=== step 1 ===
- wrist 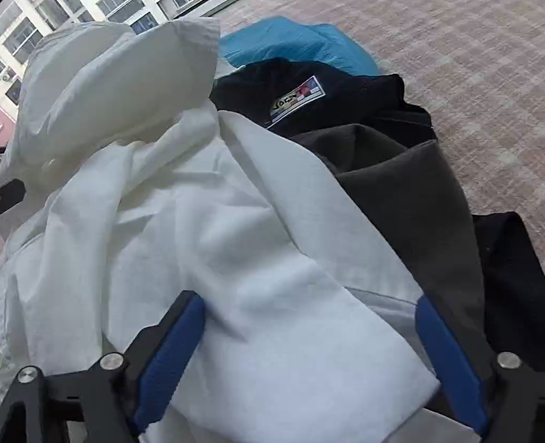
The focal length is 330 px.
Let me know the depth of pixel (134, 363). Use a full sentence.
From the lens, pixel (134, 363) is about 7.1 cm away.
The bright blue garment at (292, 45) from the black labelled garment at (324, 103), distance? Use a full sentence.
Measured point to point, the bright blue garment at (292, 45) and the black labelled garment at (324, 103) are 9.0 cm apart.
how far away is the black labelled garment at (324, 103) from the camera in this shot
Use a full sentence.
The black labelled garment at (324, 103) appears at a camera distance of 19.8 cm.
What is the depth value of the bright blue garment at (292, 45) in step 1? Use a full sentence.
Looking through the camera, the bright blue garment at (292, 45) in step 1 is about 24.8 cm away.
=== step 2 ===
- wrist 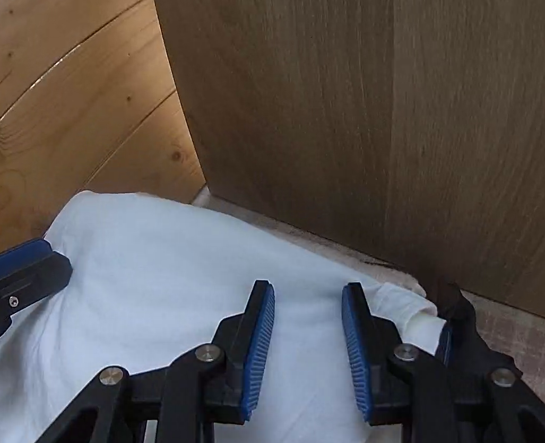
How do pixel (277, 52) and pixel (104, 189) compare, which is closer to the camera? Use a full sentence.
For pixel (277, 52) versus pixel (104, 189), closer to the camera is pixel (277, 52).
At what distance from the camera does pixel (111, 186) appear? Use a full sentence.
Pixel (111, 186) is at a depth of 26.8 cm.
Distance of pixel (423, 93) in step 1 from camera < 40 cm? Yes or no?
yes
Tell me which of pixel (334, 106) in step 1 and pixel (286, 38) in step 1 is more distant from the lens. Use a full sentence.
Between pixel (334, 106) in step 1 and pixel (286, 38) in step 1, the object deeper in the scene is pixel (286, 38) in step 1.
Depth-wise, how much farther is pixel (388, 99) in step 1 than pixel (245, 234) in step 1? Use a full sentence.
Pixel (388, 99) in step 1 is more remote from the camera than pixel (245, 234) in step 1 by 6.4 cm.
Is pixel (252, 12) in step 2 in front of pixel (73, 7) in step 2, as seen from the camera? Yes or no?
yes
